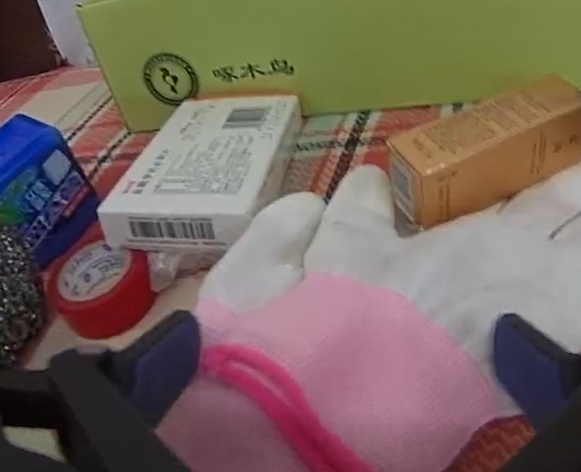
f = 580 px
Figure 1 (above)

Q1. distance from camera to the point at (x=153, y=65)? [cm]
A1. 32.0

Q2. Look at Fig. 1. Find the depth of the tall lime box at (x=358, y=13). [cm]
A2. 26.8

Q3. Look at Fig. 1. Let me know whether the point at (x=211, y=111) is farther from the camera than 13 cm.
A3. Yes

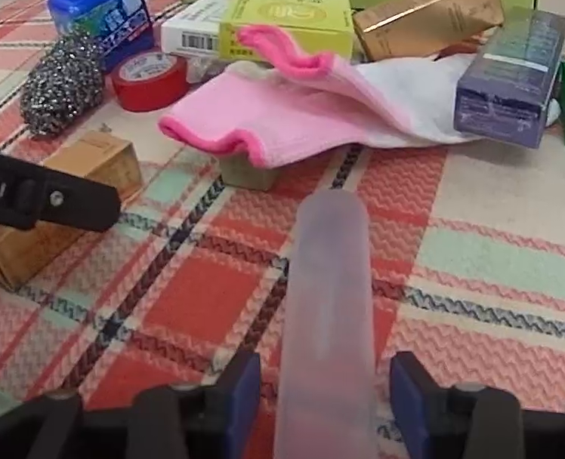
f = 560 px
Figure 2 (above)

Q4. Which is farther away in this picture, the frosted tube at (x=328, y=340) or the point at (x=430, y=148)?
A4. point at (x=430, y=148)

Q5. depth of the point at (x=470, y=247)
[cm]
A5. 20.6

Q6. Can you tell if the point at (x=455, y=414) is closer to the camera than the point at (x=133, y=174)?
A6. Yes

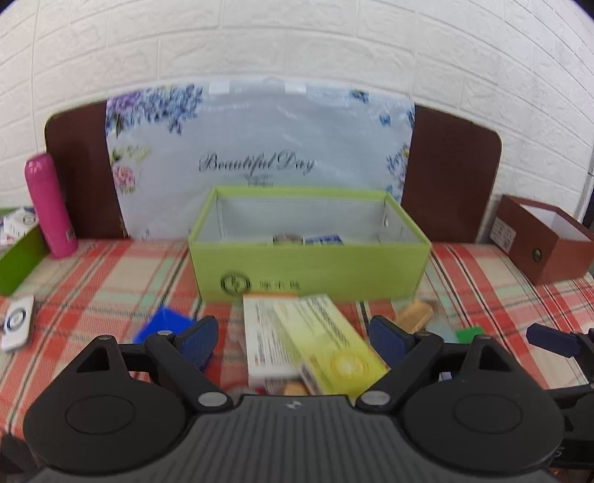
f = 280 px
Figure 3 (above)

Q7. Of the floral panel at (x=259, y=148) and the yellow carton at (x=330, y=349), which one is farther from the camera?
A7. floral panel

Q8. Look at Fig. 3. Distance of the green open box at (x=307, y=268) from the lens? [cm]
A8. 30.1

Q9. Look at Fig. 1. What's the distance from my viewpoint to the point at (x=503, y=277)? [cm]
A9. 18.1

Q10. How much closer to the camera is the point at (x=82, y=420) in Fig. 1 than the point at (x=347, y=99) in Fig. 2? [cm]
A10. 15.6

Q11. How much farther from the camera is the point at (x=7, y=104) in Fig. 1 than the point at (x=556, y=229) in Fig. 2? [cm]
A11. 27.8

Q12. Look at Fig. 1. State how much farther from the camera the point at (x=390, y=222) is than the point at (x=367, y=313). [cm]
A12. 4.9

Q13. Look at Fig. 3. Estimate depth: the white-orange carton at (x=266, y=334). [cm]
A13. 26.3

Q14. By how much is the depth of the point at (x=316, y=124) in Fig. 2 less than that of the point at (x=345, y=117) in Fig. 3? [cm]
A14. 14.8

